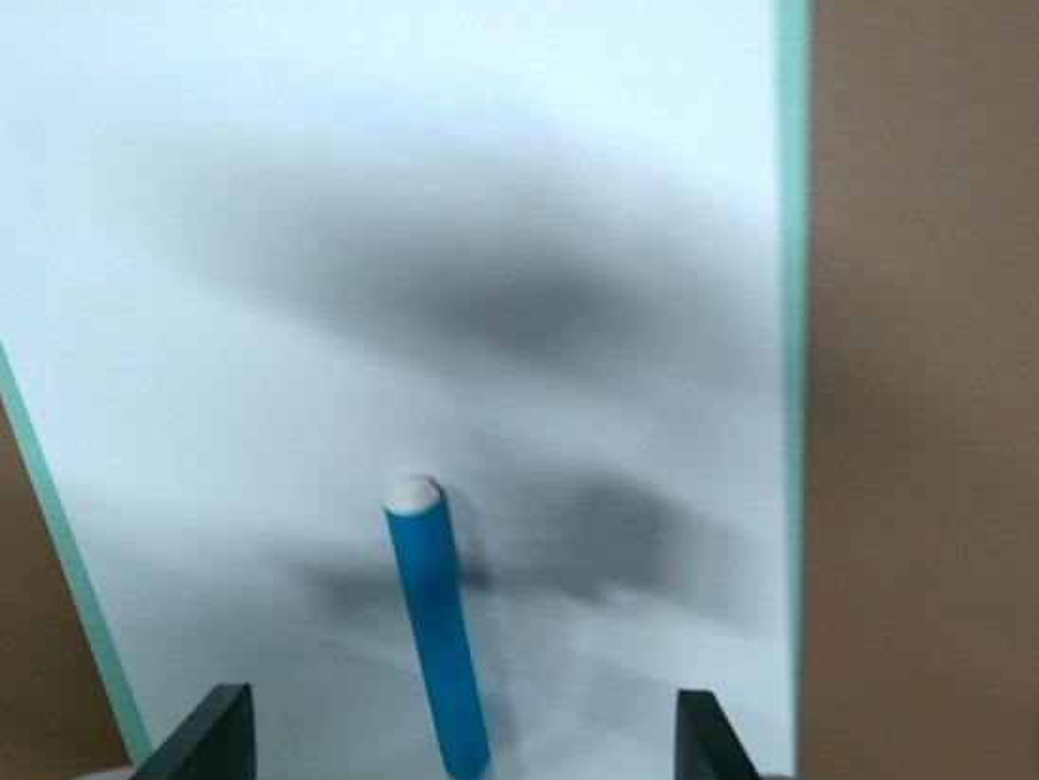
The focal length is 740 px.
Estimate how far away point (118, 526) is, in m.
0.219
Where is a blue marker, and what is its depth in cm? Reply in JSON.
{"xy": [416, 505], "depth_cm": 20.1}
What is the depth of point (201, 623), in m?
0.229
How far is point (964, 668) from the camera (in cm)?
22.4
